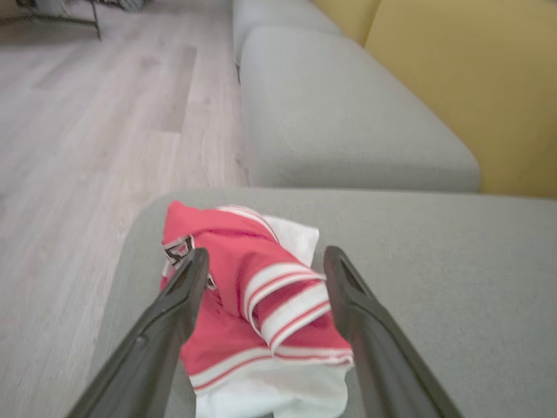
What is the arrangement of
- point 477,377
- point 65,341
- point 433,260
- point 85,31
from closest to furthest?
point 477,377 < point 433,260 < point 65,341 < point 85,31

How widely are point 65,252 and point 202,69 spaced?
1462 millimetres

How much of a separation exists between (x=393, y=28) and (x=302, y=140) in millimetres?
940

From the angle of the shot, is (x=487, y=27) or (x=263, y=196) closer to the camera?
(x=263, y=196)

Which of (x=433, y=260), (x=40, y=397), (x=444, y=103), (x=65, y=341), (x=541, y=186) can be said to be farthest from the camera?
(x=444, y=103)

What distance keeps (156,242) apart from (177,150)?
2.766 feet

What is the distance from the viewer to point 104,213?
2.854 ft

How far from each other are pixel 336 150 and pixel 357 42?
1.20m

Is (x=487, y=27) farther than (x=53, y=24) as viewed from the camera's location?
No

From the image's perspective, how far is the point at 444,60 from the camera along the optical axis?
38.01 inches

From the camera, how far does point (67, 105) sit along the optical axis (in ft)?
4.14

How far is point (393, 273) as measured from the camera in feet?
1.38

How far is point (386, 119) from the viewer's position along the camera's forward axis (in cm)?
84.2

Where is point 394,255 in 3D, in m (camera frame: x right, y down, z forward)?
(0.175, 0.071, 0.448)

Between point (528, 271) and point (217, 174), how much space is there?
3.015ft

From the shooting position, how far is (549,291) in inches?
17.88

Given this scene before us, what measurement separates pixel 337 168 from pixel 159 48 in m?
1.92

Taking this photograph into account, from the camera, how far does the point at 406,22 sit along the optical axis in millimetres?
1179

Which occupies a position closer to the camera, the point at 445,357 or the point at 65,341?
the point at 445,357

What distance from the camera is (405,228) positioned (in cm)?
50.2

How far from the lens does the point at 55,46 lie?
1.73m

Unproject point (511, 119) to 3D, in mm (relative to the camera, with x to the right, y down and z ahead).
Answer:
(577, -221, 737)

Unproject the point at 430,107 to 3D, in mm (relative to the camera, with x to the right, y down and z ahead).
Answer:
(513, -343, 1002)
